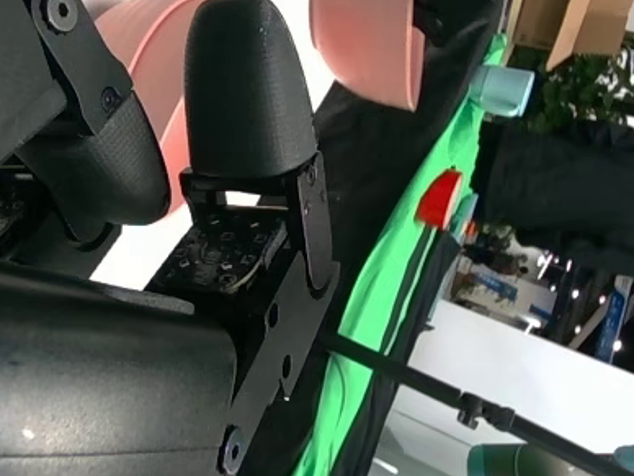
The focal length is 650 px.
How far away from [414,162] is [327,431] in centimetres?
45.9

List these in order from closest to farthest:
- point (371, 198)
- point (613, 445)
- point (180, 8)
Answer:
1. point (180, 8)
2. point (371, 198)
3. point (613, 445)

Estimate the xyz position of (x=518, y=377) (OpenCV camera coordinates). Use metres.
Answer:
(0.541, 0.372, 1.841)

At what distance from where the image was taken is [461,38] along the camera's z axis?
1.013 meters

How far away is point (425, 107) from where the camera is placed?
0.976 metres

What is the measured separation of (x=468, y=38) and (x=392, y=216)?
320mm

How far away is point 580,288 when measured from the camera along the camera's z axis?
201.58 inches

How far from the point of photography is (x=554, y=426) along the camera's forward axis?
1.798 meters

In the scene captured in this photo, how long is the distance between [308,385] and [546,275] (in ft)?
13.831

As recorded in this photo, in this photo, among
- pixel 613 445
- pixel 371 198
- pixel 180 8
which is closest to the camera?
pixel 180 8

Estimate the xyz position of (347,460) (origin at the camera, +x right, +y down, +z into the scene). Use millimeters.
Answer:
(57, 444, 1346)

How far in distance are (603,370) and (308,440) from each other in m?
1.108

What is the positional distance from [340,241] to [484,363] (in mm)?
1054

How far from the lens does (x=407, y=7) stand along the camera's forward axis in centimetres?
33.8

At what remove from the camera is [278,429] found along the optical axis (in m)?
1.023

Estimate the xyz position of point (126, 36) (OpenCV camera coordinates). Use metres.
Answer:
(-0.091, -0.097, 0.296)

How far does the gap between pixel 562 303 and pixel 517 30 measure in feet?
12.071

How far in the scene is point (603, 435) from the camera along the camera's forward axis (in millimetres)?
1779

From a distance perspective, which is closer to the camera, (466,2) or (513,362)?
(466,2)

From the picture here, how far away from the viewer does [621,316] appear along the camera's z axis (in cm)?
509.5

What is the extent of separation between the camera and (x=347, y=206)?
0.946 metres

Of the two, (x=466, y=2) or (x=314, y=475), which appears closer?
(x=466, y=2)
